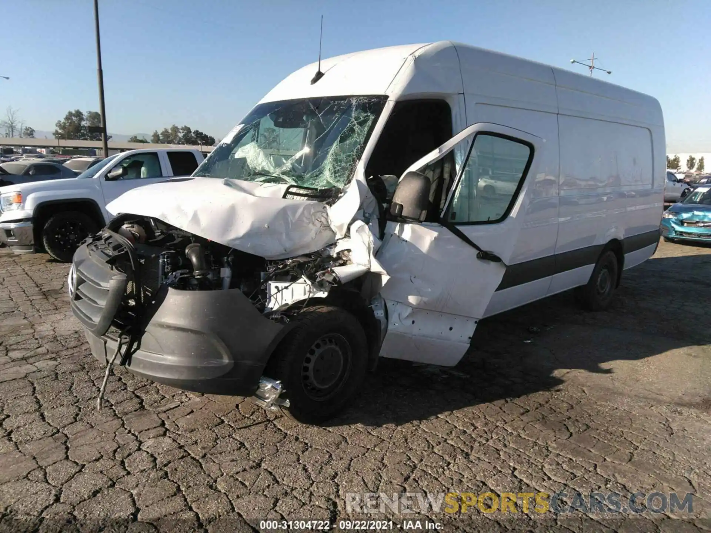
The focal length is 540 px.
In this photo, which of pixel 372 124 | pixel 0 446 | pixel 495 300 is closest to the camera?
pixel 0 446

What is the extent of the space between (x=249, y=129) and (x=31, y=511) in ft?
11.4

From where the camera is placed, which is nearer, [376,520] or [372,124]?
[376,520]

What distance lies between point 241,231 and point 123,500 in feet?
5.54

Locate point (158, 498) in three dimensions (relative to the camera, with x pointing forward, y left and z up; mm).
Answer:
(3014, 1099, -1291)

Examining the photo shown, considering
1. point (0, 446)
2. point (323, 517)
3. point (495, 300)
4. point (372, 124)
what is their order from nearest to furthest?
1. point (323, 517)
2. point (0, 446)
3. point (372, 124)
4. point (495, 300)

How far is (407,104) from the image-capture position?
4367mm

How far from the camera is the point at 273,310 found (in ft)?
11.7

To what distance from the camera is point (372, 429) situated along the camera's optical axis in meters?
3.88

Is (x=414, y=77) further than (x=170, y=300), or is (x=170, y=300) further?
(x=414, y=77)

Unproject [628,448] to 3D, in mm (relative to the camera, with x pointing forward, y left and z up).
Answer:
(3807, -1925, -1284)

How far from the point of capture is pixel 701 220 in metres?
13.6

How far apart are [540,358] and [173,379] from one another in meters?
3.76

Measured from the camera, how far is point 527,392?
468 centimetres

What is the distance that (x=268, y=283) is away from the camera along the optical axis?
366cm

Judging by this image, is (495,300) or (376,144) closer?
(376,144)

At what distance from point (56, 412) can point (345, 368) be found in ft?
7.02

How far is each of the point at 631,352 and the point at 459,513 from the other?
367 cm

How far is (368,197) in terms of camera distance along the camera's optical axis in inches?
154

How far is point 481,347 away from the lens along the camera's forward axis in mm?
5816

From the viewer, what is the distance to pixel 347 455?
3527 millimetres

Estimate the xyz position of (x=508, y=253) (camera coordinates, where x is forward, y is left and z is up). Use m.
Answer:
(4.63, -1.32, 0.11)

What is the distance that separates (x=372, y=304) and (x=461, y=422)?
1119 mm
